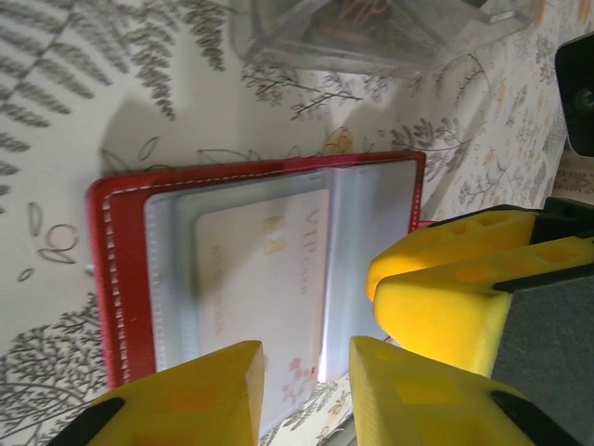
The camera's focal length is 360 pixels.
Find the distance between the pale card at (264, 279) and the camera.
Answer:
approximately 115 mm
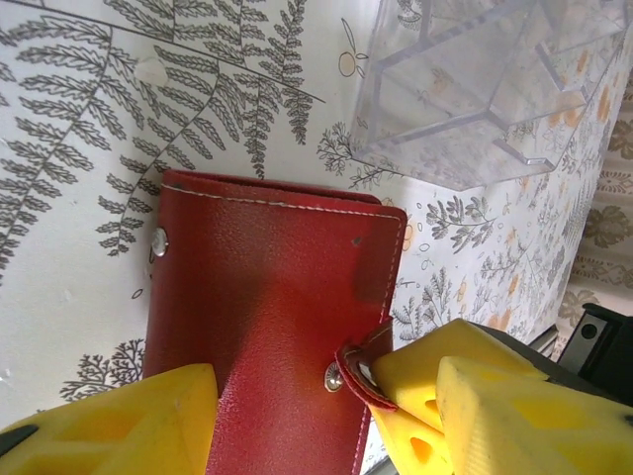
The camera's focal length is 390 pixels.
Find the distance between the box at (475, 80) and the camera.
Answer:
approximately 201 mm
